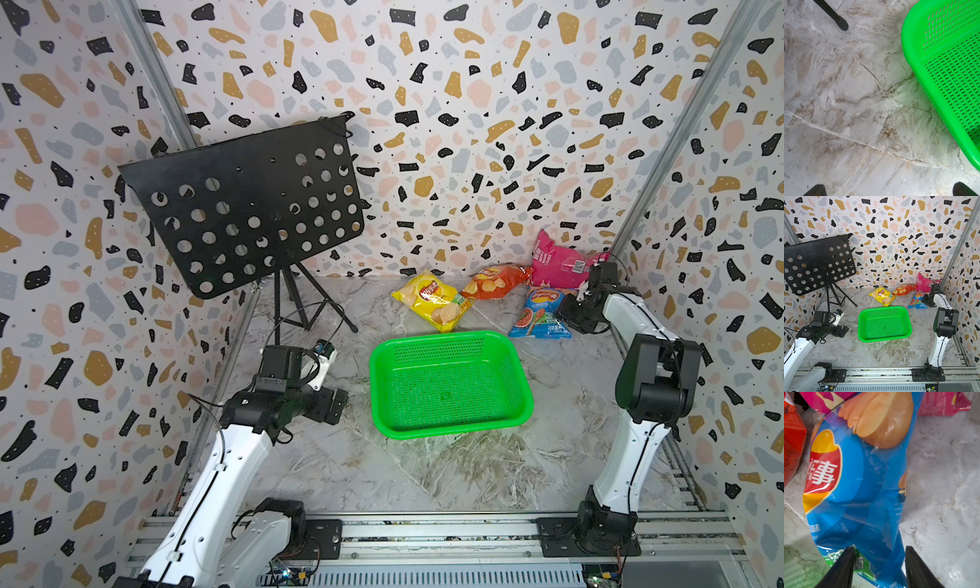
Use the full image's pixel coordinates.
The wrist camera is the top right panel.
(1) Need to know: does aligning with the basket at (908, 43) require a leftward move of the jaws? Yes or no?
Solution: No.
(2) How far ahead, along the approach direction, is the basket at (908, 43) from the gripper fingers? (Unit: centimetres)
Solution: 12.9
